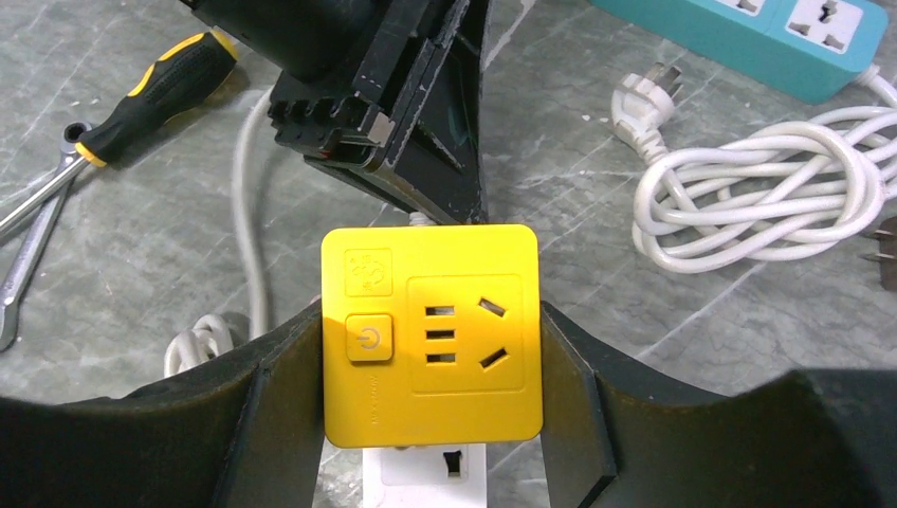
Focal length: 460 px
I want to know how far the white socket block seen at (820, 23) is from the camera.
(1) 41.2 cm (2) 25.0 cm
(2)
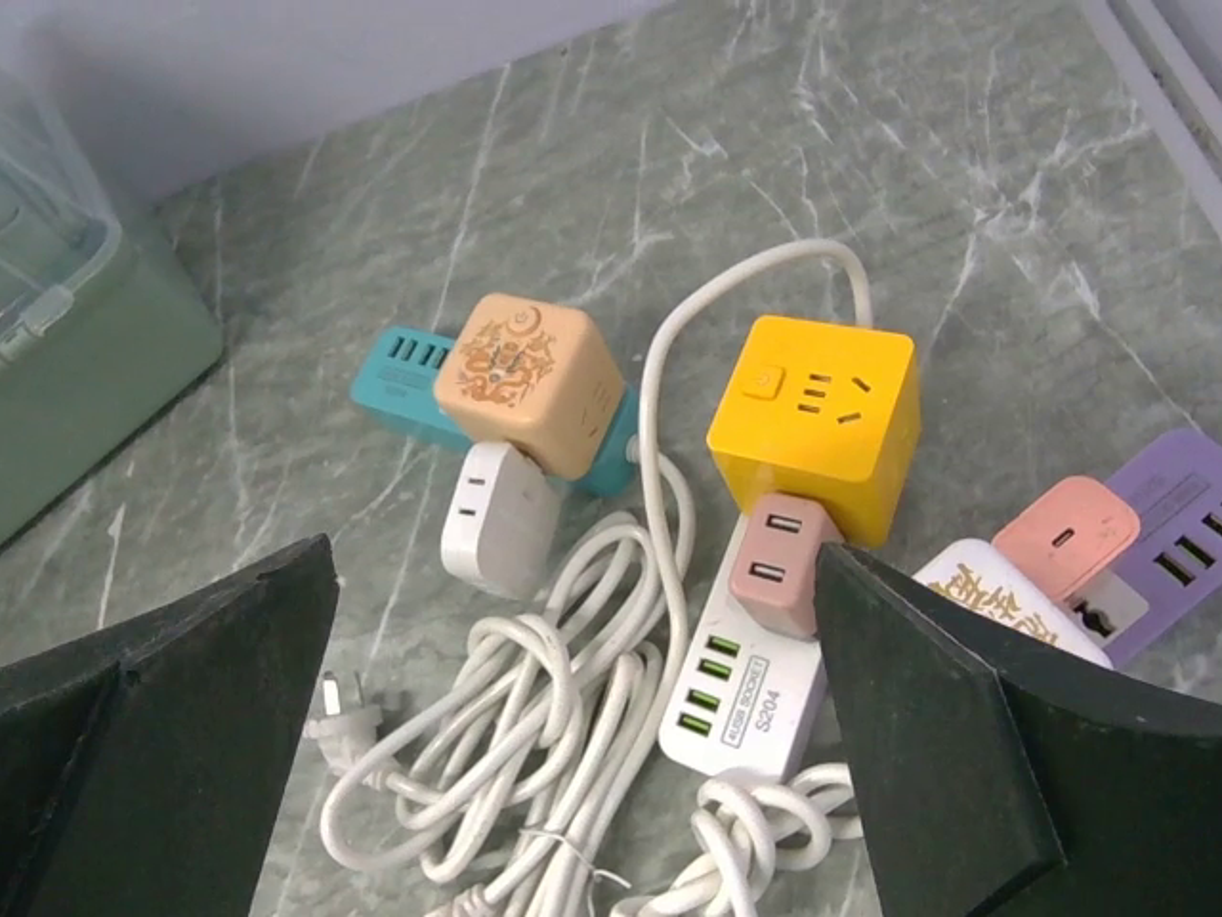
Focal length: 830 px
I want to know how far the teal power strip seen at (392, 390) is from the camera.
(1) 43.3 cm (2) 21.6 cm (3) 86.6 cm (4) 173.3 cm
(1)
